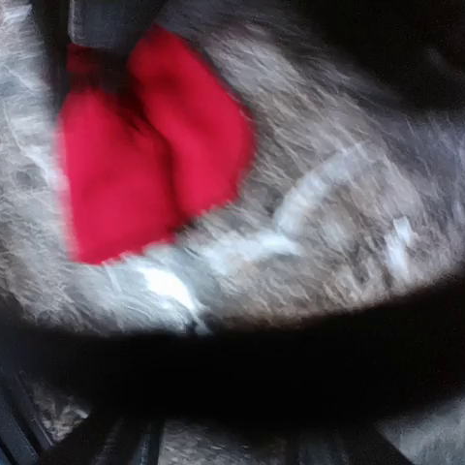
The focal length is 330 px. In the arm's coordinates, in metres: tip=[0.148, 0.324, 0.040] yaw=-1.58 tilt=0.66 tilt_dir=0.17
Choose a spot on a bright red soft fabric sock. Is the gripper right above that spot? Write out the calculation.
Bright red soft fabric sock: pixel (158, 154)
Going straight down, the gripper lands at: (235, 324)
Gap right in the image: about -0.023 m
Gap up in the image: about 0.056 m
Image right, in the arm's axes = (cos(yaw), sin(yaw)) = (cos(-1.58), sin(-1.58)) = (-0.009, -1.000)
Image up, in the arm's axes = (-sin(yaw), cos(yaw)) = (1.000, -0.009)
Move = gap right * image right + gap up * image up = -0.023 * (-0.009, -1.000) + 0.056 * (1.000, -0.009) = (0.056, 0.022) m
New position = tip + move = (0.148, 0.324) + (0.056, 0.022) = (0.204, 0.346) m
Distance to move = sqrt(0.056^2 + 0.022^2) = 0.060 m
Lined up (within 0.02 m)? 0.060 >= 0.02, so no
